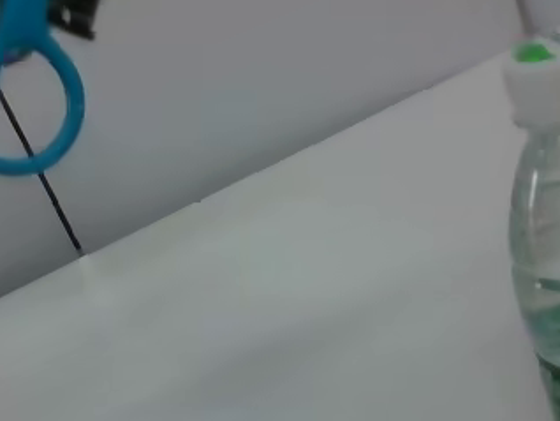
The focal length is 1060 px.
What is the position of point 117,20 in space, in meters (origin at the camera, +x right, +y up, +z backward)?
(-0.121, 0.141, -0.801)

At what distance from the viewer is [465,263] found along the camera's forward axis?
602 mm

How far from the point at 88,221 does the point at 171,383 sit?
0.28m

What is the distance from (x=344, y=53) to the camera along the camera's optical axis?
2.819 feet

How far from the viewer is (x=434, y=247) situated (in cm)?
63.3

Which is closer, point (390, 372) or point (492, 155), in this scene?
point (390, 372)

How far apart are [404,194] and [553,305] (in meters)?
0.38

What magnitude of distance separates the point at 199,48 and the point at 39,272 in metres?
0.22

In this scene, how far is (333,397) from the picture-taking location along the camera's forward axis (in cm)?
52.6

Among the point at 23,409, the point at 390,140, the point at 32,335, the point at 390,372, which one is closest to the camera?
the point at 390,372

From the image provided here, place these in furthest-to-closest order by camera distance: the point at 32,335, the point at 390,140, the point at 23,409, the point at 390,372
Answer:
the point at 390,140, the point at 32,335, the point at 23,409, the point at 390,372

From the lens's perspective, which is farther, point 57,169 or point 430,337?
point 57,169

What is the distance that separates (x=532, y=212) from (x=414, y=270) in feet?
0.93

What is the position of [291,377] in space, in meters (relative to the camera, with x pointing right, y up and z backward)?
(0.006, -0.088, -0.557)

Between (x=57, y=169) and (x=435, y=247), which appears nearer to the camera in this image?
(x=435, y=247)

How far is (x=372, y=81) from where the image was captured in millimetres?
875

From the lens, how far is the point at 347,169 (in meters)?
0.79

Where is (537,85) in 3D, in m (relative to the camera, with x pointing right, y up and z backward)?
(0.072, 0.035, -0.311)

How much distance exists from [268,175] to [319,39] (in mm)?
113

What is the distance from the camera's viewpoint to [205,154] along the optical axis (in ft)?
2.81

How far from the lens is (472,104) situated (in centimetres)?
81.6

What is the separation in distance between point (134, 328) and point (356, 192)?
0.18 m

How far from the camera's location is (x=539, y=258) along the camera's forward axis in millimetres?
337
